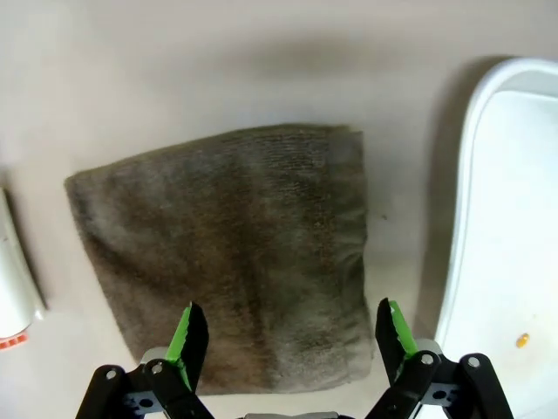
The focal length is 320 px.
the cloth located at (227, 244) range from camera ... 16.1 centimeters
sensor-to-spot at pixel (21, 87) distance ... 14.9 centimeters
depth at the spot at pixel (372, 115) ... 14.7 centimeters
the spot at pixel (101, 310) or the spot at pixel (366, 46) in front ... the spot at pixel (366, 46)
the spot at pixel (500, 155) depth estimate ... 14.5 centimeters
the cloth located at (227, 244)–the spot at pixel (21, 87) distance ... 17.6 centimeters
